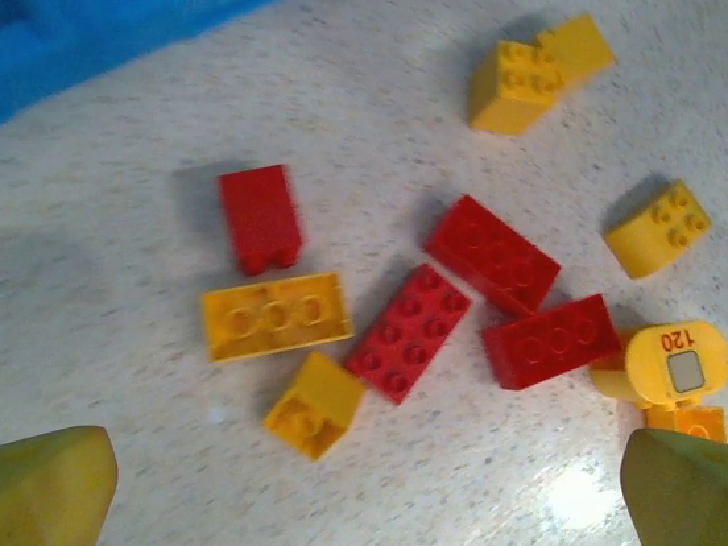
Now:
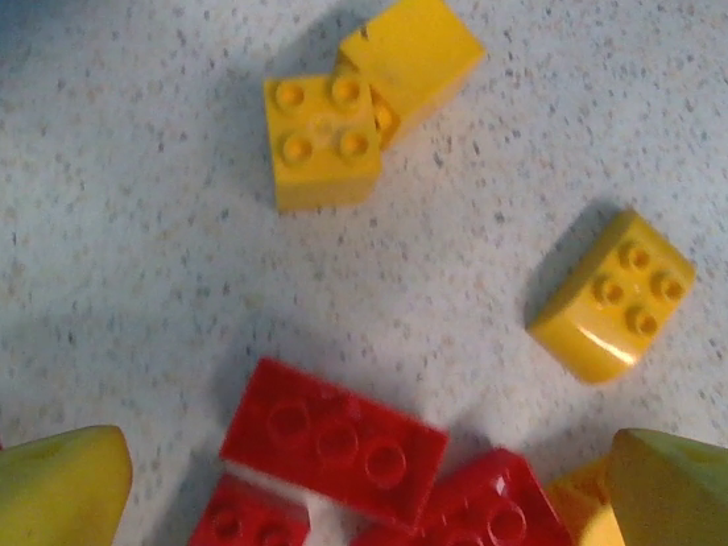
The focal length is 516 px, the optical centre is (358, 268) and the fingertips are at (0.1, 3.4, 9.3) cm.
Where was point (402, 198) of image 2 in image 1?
[541, 140]
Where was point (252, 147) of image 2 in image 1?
[459, 86]
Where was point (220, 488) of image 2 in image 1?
[422, 268]
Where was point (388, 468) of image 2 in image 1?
[524, 278]
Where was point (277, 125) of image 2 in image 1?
[504, 64]
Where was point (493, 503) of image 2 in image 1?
[579, 316]
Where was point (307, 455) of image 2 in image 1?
[481, 256]
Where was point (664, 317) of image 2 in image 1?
[692, 239]
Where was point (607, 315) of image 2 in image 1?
[657, 230]
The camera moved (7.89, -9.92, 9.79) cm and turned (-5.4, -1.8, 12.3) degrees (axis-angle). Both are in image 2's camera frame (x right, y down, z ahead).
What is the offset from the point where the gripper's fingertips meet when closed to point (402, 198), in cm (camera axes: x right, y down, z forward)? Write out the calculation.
In image 1: (541, 140)
Lens distortion: small
With the camera's turn undone = (541, 140) rotated by (5.4, 1.8, -12.3) degrees = (527, 46)
Disparity in y = 46 − 198 = -152 px
Pixels from centre = 46 − 268 = -222 px
Depth = (focal length × move down − pixels from centre × move ahead) / disparity = (516 × (-9.92) − (-222) × 9.79) / (-152) = (-5118.72 − (-2173.38)) / (-152) = -2945.34 / (-152) = 19.4 cm
Right of the camera = (x − centre x) × depth / focal length = (402 − 358) × 19.4 / 516 = 1.7 cm
Down from the camera = (y − centre y) × depth / focal length = (198 − 268) × 19.4 / 516 = -2.6 cm
Offset = (right, down, depth) − fingertips = (1.7, -2.6, 19.4) − (0.1, 3.4, 9.3) = (1.6, -6.0, 10.1) cm
Is that point where the fingertips would close? no
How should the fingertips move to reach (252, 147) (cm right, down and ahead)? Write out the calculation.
In image 1: (459, 86)
Lens distortion: small
With the camera's turn undone = (459, 86) rotated by (5.4, 1.8, -12.3) degrees = (432, 8)
Disparity in x = 432 − 252 = 180 px
Pixels from centre = 432 − 358 = 74 px
Depth = (focal length × move right − pixels from centre × move ahead) / disparity = (516 × 7.89 − 74 × 9.79) / 180 = (4071.24 − 724.46) / 180 = 3346.78 / 180 = 18.6 cm
Right of the camera = (x − centre x) × depth / focal length = (252 − 358) × 18.6 / 516 = -3.8 cm
Down from the camera = (y − centre y) × depth / focal length = (147 − 268) × 18.6 / 516 = -4.4 cm
Offset = (right, down, depth) − fingertips = (-3.8, -4.4, 18.6) − (0.1, 3.4, 9.3) = (-3.9, -7.8, 9.3) cm
Is that point where the fingertips would close? no
